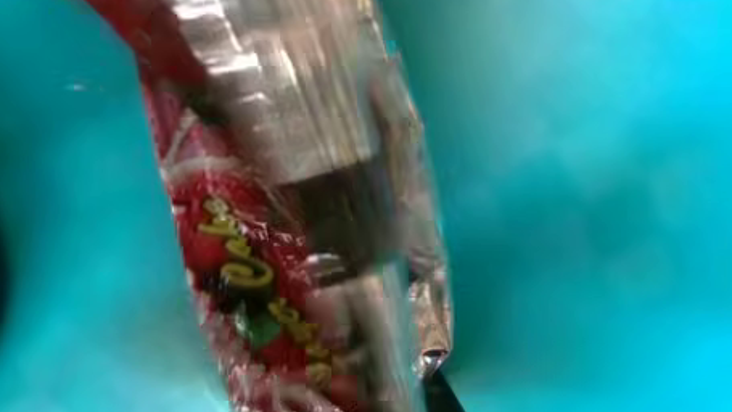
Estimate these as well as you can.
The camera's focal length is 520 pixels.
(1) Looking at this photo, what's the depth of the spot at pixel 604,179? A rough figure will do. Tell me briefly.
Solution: The spot at pixel 604,179 lies at roughly 9 cm from the camera.
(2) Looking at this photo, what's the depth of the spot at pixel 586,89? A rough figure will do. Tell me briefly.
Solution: The spot at pixel 586,89 lies at roughly 9 cm from the camera.
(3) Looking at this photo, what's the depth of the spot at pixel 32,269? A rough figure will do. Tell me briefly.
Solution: The spot at pixel 32,269 lies at roughly 9 cm from the camera.
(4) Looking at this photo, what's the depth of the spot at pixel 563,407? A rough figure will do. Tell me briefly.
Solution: The spot at pixel 563,407 lies at roughly 10 cm from the camera.
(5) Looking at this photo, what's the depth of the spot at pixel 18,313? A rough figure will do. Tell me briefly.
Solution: The spot at pixel 18,313 lies at roughly 9 cm from the camera.
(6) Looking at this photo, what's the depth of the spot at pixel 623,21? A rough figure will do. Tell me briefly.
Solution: The spot at pixel 623,21 lies at roughly 8 cm from the camera.
